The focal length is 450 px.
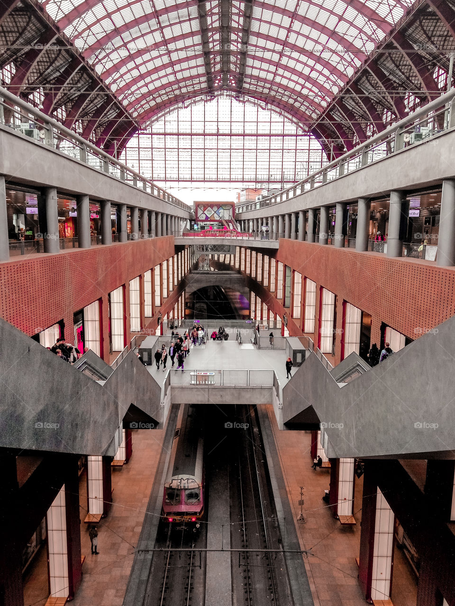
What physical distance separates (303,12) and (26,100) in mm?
22673

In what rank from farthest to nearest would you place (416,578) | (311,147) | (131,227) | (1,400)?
(311,147) → (131,227) → (416,578) → (1,400)

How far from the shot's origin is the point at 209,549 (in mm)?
14523

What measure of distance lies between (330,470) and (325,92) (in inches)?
1570

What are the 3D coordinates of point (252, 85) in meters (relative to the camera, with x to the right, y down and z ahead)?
(3.12, -27.23, 56.16)

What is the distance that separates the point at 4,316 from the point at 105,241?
32.2 ft

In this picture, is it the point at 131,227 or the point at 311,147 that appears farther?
the point at 311,147

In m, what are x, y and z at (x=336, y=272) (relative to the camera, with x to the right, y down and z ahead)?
(4.18, -1.17, 17.20)

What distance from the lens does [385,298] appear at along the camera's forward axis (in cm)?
1177

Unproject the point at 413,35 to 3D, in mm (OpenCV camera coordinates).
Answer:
(11968, -17256, 28906)

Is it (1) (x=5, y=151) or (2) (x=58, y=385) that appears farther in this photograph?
(1) (x=5, y=151)

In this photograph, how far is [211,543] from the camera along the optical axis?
16.5 metres

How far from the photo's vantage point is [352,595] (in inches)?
543

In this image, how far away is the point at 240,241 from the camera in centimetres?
4172

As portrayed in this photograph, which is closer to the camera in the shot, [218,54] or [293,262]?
[293,262]

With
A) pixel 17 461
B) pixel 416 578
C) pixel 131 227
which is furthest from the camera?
pixel 131 227

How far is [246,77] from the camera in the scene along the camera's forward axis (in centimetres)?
5269

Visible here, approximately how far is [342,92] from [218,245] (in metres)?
18.0

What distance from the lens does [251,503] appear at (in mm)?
18828

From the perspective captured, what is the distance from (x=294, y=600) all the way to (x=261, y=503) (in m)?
5.28

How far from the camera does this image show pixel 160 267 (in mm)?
32625

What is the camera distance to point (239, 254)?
2400 inches

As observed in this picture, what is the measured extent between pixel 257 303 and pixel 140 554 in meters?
36.5
